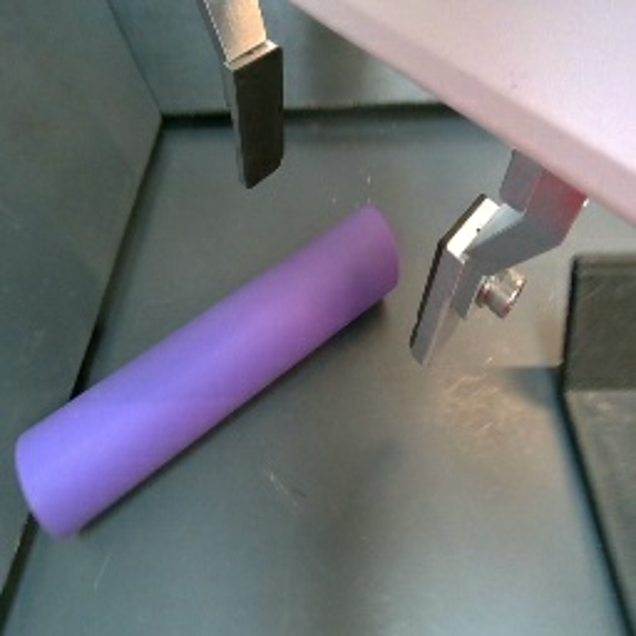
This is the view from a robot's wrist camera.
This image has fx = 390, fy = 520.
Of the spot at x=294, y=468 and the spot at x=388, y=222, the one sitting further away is the spot at x=388, y=222.
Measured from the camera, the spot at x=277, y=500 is 15 centimeters away.
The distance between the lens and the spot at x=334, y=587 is 13 centimeters.
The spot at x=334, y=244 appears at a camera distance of 16 centimeters.
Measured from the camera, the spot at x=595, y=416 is 15 centimeters away.
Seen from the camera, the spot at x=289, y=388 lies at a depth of 17 centimeters.
